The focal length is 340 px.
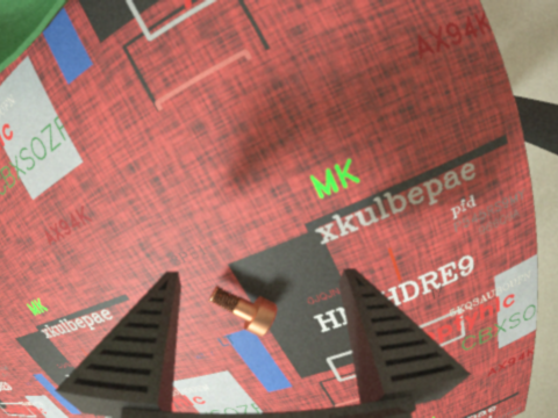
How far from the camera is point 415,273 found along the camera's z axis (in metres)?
0.165

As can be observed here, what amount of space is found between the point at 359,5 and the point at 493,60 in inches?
2.60

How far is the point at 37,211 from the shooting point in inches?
6.41

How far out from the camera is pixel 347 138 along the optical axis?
14.1 cm

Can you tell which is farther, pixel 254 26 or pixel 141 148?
pixel 141 148

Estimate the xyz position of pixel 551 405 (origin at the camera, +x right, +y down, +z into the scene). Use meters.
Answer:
(1.684, 1.167, 1.343)

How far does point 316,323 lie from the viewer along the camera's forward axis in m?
0.180

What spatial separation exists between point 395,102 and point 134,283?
164 millimetres

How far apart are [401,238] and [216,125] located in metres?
0.101

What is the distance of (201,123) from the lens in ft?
0.463

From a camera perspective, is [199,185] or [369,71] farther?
[199,185]

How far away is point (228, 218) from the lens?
15.8 cm

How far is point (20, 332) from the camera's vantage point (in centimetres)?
20.9

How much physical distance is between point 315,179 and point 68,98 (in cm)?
12.6

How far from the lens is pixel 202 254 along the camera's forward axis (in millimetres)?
166

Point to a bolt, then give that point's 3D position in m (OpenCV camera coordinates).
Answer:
(250, 311), at (-0.014, 0.051, 0.162)

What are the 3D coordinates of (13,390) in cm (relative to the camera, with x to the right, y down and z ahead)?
(-29.0, 20.6, 25.5)
